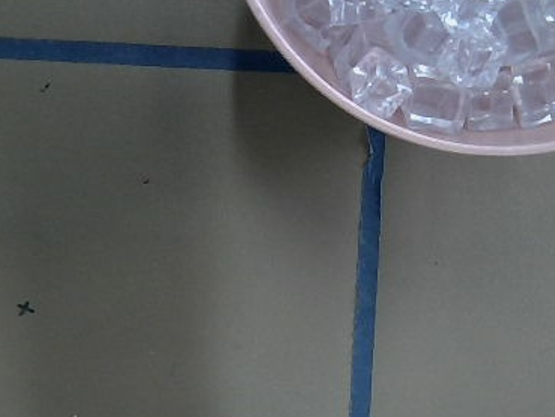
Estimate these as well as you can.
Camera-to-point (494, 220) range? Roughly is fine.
0.34 metres
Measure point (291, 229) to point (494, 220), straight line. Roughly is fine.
0.10 metres
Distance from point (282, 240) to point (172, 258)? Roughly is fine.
0.05 metres
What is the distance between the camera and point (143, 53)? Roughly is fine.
0.34 metres
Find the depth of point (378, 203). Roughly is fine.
0.34 metres
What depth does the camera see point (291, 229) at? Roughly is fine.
0.34 metres
